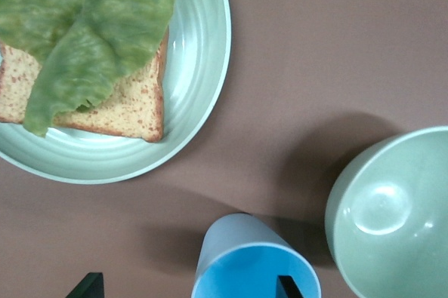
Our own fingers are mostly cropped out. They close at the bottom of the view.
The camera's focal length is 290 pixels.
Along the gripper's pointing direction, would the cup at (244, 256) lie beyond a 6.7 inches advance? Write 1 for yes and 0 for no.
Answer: 0
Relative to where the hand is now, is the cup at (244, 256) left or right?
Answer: right
